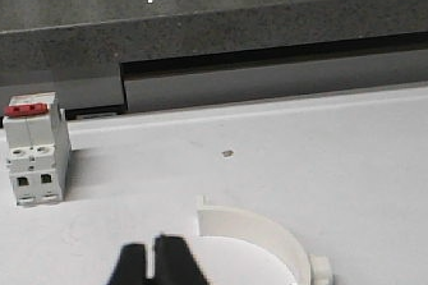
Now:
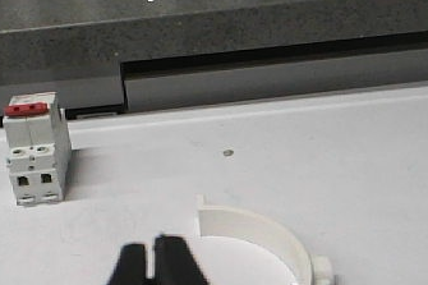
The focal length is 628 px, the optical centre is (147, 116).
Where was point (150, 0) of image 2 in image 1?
[149, 1]
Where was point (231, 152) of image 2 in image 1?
[231, 153]
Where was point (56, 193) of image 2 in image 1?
[56, 193]
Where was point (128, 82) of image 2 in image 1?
[128, 82]
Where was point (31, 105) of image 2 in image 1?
[31, 105]
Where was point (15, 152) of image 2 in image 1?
[15, 153]
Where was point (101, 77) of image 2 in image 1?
[101, 77]
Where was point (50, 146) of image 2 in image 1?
[50, 146]
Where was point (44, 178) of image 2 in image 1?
[43, 178]
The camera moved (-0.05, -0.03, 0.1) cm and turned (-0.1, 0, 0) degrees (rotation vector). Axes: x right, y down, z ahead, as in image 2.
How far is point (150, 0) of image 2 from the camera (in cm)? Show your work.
In image 1: (149, 1)
Lens distortion: small
Without the rotation = (149, 1) rotated by (0.1, 0, 0) degrees = (149, 0)
Parallax in x = 149 − 150 = -1 px, too small to triangulate
Estimated depth ≈ 59.0 cm
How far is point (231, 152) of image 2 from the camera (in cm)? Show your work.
In image 1: (231, 153)
Lens distortion: small
Without the rotation = (231, 153) rotated by (0.1, 0, 0) degrees = (231, 152)
Parallax in x = 231 − 231 = 0 px, too small to triangulate
Estimated depth ≈ 51.5 cm
